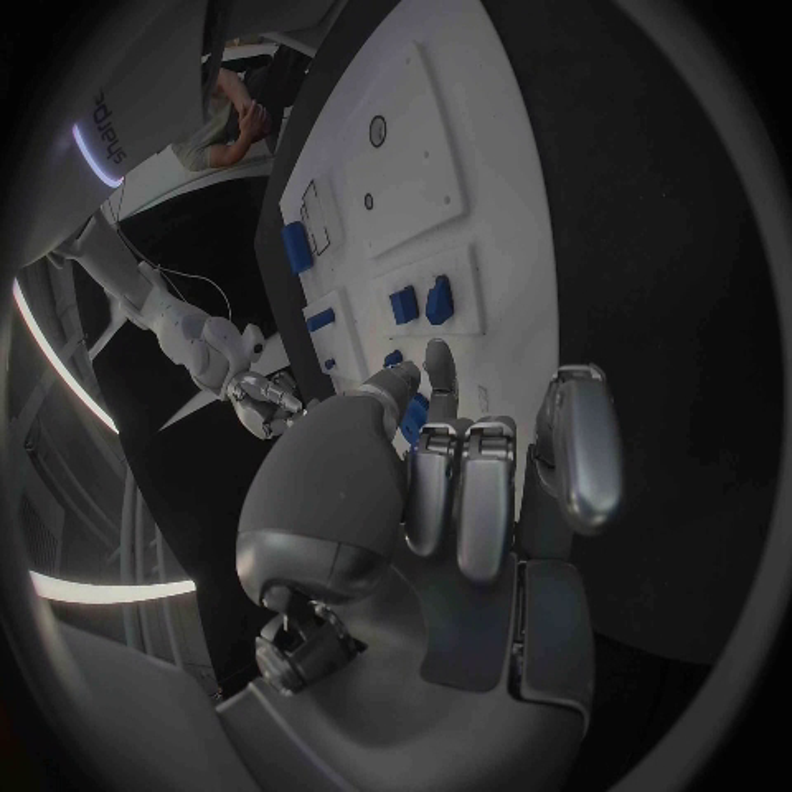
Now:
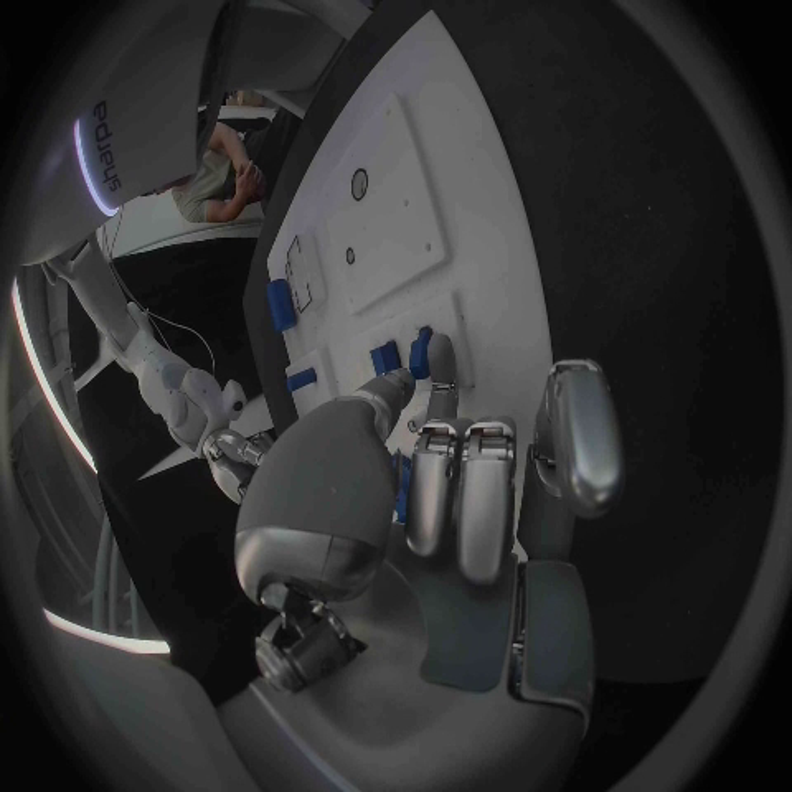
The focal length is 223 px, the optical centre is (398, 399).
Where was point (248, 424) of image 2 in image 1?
[267, 363]
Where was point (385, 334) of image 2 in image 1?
[403, 279]
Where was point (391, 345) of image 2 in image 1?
[409, 290]
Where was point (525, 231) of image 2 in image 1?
[542, 196]
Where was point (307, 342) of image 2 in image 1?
[325, 283]
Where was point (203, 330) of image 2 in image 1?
[215, 276]
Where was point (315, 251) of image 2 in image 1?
[332, 195]
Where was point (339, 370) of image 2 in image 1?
[357, 310]
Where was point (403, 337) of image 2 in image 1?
[421, 283]
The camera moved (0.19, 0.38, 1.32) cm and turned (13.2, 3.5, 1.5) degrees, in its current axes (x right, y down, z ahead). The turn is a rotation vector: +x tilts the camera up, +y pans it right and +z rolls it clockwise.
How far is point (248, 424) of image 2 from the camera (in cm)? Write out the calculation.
In image 1: (267, 363)
Lens distortion: too large to triangulate
Estimated depth ≈ 152.6 cm
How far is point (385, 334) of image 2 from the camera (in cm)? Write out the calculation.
In image 1: (403, 279)
Lens distortion: too large to triangulate
Estimated depth ≈ 16.9 cm
